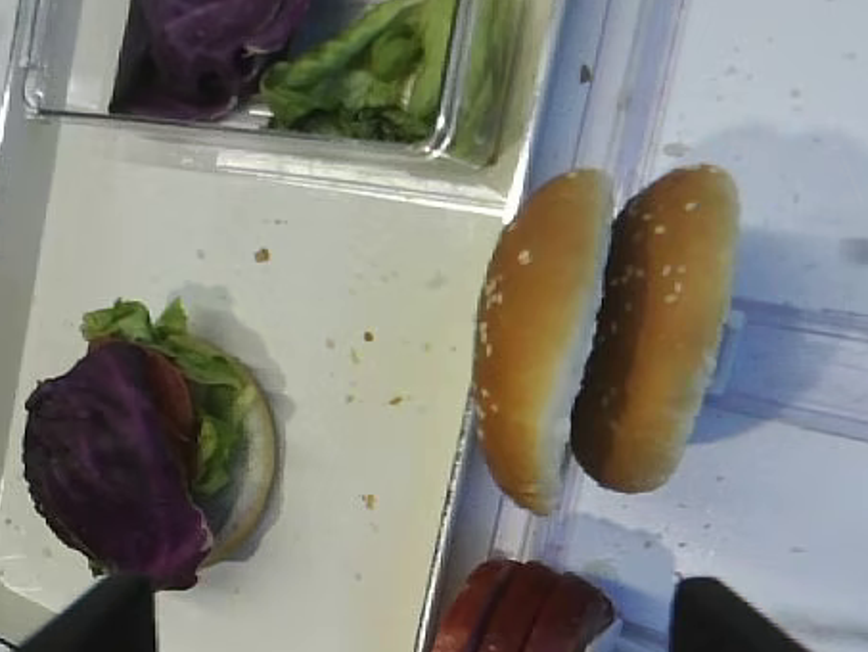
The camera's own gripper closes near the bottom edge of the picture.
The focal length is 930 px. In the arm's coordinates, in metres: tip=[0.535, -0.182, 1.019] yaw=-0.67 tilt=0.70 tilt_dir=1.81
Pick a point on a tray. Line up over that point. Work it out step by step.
Tray: at (343, 294)
Going straight down, the gripper lands at: (770, 513)
Gap right in the picture ≈ -0.152 m
Gap up in the picture ≈ 0.076 m
Picture right, in the arm's axes = (cos(yaw), sin(yaw)) = (cos(-0.67), sin(-0.67)) = (0.784, -0.621)
Picture up, in the arm's axes = (-sin(yaw), cos(yaw)) = (0.621, 0.784)
Move = gap right · picture right + gap up · picture up = -0.152 · (0.784, -0.621) + 0.076 · (0.621, 0.784) = (-0.072, 0.154) m
Goal = tip + move = (0.535, -0.182) + (-0.072, 0.154) = (0.463, -0.028) m
Distance to move = √((-0.072)² + 0.154²) = 0.170 m
Lined up already (within 0.02 m)? 0.170 ≥ 0.02, so no
